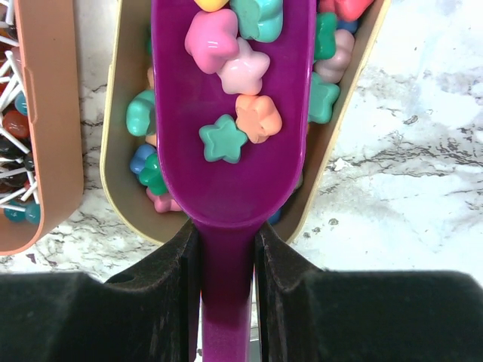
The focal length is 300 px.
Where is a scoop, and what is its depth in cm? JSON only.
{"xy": [229, 199], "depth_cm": 12.5}
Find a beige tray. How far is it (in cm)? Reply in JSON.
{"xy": [126, 195], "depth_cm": 15.6}
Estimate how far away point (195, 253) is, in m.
0.109
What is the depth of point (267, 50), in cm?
11.7
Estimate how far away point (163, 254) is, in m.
0.096
